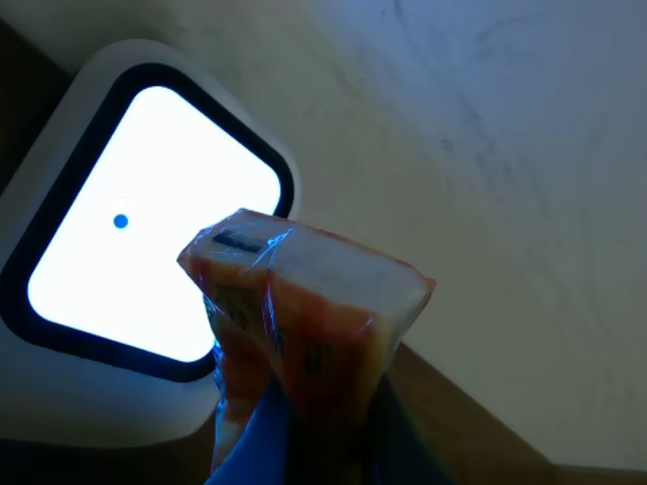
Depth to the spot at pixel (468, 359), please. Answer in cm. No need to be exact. About 41 cm
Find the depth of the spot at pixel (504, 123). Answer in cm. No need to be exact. About 19 cm
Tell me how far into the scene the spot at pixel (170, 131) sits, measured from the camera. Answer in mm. About 135 mm
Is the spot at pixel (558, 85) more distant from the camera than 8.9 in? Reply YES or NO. NO
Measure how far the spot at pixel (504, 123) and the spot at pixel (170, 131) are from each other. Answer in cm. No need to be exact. About 14 cm
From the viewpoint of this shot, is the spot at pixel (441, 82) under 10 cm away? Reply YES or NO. NO
